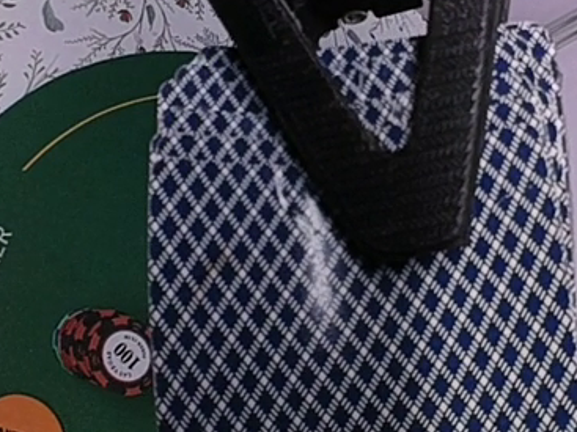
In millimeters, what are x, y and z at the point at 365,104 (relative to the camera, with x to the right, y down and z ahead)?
(11, -16, 77)

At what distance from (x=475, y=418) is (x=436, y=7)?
0.06 meters

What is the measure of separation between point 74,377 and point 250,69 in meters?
0.26

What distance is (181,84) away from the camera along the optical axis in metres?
0.09

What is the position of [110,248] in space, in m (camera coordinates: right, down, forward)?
(-0.109, 0.022, 0.319)

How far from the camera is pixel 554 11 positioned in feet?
2.23

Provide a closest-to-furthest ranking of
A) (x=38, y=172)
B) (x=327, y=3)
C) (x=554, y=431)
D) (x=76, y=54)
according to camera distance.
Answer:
1. (x=554, y=431)
2. (x=327, y=3)
3. (x=38, y=172)
4. (x=76, y=54)

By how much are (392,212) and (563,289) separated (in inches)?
1.01

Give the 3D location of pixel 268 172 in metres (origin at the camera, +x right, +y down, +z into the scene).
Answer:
(-0.003, -0.006, 0.078)

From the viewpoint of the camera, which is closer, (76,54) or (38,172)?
(38,172)

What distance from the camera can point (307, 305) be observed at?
0.234 feet

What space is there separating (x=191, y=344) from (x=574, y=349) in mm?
52

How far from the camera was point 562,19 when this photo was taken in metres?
0.69

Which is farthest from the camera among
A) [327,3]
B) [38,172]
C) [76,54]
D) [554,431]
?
[76,54]

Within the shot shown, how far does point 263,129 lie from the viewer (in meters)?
0.08

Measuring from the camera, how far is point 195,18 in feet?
1.35

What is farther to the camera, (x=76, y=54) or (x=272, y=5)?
(x=76, y=54)

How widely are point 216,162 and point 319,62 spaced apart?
2.2cm

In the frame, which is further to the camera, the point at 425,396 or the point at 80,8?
the point at 80,8

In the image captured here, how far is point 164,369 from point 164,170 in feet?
0.10

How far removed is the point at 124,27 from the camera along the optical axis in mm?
368

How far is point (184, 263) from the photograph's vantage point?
7.6 centimetres

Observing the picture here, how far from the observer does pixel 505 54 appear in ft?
0.24
